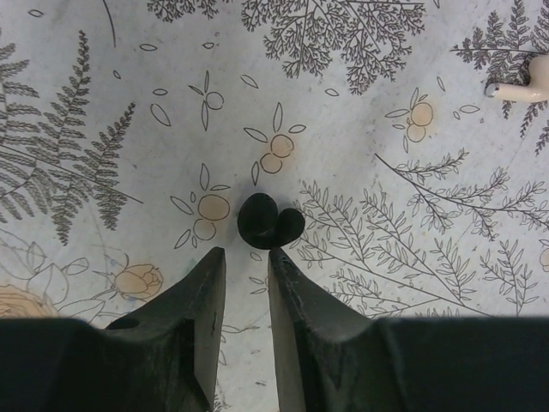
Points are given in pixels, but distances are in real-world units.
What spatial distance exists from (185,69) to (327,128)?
59 millimetres

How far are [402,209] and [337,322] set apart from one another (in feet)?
0.345

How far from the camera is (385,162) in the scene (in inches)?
6.34

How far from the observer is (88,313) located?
0.149 m

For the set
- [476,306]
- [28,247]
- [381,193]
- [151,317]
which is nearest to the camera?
[151,317]

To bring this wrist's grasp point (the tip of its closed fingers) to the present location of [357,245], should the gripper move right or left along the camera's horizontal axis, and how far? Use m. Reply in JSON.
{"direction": "right", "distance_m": 0.048}

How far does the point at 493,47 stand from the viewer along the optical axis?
0.159 meters

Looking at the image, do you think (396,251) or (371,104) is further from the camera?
(396,251)

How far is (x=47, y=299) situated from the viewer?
14.3 cm

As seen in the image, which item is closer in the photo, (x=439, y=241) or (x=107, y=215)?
(x=107, y=215)

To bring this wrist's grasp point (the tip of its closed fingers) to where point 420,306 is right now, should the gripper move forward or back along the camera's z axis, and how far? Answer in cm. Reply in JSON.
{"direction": "forward", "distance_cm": 3.7}

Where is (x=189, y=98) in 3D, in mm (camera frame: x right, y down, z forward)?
(-32, -40, 136)

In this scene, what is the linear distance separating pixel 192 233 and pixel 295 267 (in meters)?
0.052

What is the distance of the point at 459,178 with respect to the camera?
6.74 inches

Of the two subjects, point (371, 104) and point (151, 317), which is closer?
point (151, 317)

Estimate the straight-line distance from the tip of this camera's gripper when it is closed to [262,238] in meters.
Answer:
0.010

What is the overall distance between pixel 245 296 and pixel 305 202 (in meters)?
0.049

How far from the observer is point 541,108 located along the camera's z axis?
0.171 metres

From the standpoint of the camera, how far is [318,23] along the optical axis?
0.140 meters

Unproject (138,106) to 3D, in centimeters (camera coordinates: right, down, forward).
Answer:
(-5.0, -3.6, 13.3)

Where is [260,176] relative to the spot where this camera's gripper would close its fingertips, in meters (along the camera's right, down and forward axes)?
(0.006, -0.032, 0.002)

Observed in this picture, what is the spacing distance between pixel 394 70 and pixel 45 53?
0.426ft

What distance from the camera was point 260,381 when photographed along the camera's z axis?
0.580 ft

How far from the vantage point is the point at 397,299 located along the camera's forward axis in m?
0.182

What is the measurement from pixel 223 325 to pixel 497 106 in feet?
0.502

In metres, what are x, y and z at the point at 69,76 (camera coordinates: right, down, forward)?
(-0.072, -0.045, 0.125)

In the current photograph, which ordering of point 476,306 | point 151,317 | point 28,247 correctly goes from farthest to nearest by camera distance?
point 476,306 > point 28,247 > point 151,317
